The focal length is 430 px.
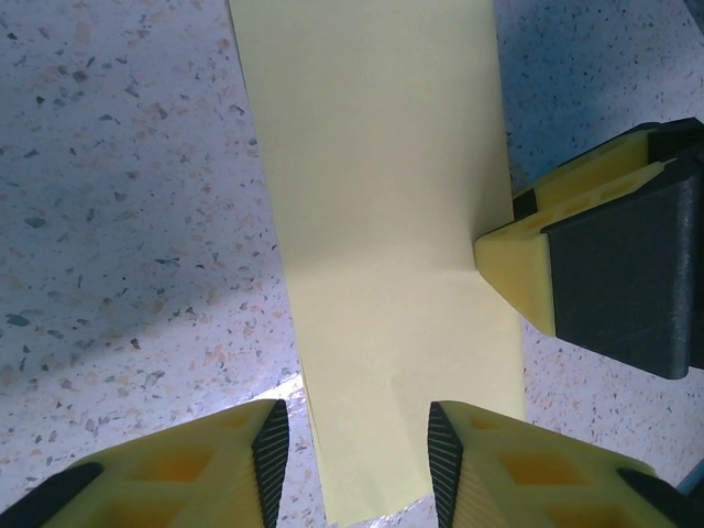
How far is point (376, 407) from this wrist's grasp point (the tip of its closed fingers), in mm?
78

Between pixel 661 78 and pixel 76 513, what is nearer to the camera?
pixel 76 513

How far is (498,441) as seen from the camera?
0.07 meters

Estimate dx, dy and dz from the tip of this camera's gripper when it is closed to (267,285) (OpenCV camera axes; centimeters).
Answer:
(-2.9, -2.7, 5.0)

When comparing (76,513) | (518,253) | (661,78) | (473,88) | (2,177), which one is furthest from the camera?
(661,78)

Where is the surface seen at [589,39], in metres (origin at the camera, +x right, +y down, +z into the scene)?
(0.113, -0.106, 0.201)

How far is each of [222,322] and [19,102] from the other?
8.0cm

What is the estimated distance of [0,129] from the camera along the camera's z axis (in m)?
0.11

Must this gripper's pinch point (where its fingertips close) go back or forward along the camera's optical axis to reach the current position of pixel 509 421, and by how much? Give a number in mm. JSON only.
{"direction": "back", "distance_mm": 17}

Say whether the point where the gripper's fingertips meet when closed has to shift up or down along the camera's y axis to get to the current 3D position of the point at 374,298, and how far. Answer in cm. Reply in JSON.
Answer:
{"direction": "up", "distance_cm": 2.1}

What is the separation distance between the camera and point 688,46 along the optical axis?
9.33 inches

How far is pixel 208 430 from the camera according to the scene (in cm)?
7.3

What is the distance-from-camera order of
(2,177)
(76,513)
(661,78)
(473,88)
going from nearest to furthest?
(76,513), (2,177), (473,88), (661,78)

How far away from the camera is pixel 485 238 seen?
16.2 centimetres

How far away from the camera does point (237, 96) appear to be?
0.435 ft

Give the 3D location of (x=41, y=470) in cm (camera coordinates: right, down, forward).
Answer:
(-8.7, 5.8, 11.9)

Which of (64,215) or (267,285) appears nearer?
(64,215)

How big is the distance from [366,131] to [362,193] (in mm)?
22

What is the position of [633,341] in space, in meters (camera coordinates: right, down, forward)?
(0.081, 0.022, 0.122)

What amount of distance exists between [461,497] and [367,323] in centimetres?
9.6

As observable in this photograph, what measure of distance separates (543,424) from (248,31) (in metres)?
0.22

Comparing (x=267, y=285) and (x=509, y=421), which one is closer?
(x=509, y=421)

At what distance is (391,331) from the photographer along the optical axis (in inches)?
6.56

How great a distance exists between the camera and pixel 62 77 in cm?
11.2

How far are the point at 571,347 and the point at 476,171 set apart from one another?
109 millimetres

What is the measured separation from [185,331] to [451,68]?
0.452ft

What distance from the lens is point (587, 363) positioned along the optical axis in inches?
8.85
